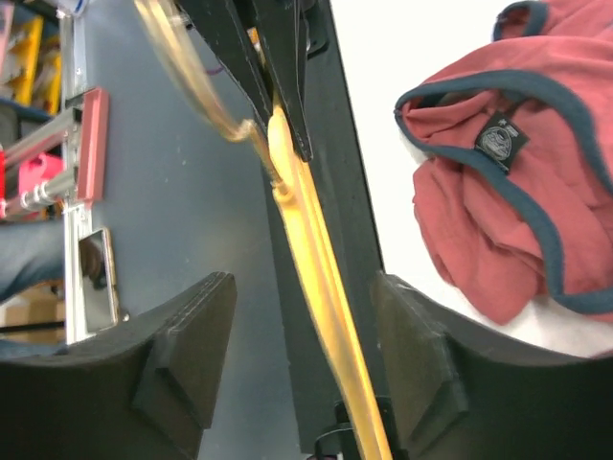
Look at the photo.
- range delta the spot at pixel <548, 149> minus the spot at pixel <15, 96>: -179.3 cm
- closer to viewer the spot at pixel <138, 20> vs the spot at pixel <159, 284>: the spot at pixel <159, 284>
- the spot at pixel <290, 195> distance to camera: 11.8 cm
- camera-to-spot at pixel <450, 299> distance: 36.4 cm
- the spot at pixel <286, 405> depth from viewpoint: 43.6 cm
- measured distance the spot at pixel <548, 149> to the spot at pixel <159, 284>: 50.9 cm
